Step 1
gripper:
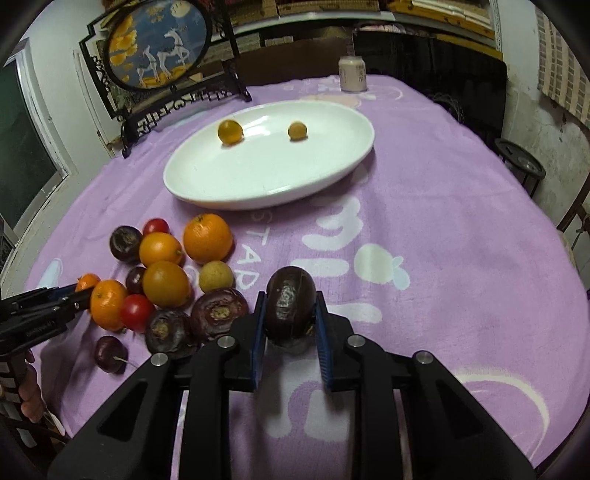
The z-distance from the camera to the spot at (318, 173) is 0.22m.
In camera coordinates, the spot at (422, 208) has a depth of 0.17m.
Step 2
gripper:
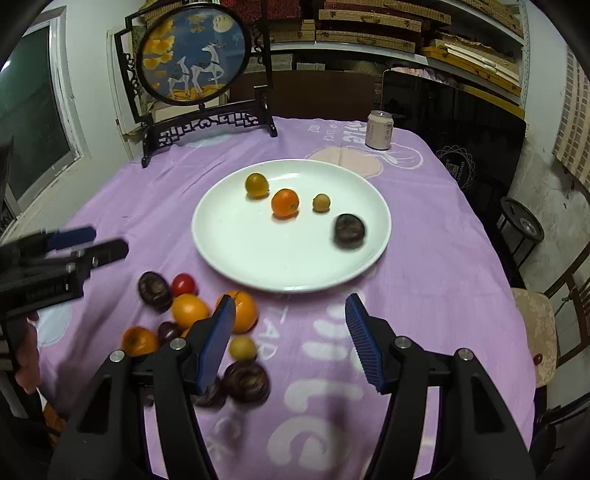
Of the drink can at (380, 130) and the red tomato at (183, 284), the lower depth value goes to the red tomato.
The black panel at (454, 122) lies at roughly 0.84m from the camera.
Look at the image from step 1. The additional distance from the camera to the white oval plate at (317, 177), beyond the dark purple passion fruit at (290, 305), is 0.07m.
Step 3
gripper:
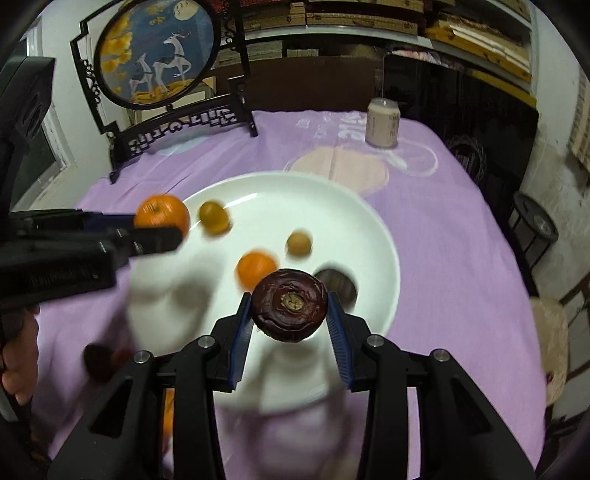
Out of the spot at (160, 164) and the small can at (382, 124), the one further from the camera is the spot at (160, 164).
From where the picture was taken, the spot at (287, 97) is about 0.98m away.
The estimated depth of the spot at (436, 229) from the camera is 0.23m.
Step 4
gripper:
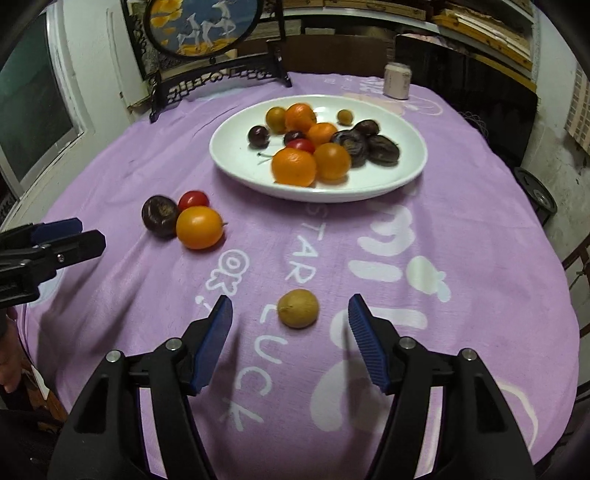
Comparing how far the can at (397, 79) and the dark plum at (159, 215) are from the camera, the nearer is the dark plum.
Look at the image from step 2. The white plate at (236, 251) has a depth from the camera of 0.27m.
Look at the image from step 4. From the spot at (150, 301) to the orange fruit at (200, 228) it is 0.07m.
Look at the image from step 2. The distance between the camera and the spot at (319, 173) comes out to 0.37m.
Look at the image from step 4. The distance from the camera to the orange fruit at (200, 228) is 0.16m.
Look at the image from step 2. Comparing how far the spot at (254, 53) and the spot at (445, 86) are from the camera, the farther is the spot at (445, 86).
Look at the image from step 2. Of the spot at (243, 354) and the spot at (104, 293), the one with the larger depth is the spot at (104, 293).
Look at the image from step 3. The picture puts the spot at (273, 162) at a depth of 0.37m.
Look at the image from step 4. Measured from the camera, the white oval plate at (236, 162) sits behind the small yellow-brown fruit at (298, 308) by 0.11m.
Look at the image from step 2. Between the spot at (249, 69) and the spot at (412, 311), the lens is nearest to the spot at (412, 311).
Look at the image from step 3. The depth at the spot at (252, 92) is 0.98m.
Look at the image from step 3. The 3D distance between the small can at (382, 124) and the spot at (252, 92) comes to 0.92m.
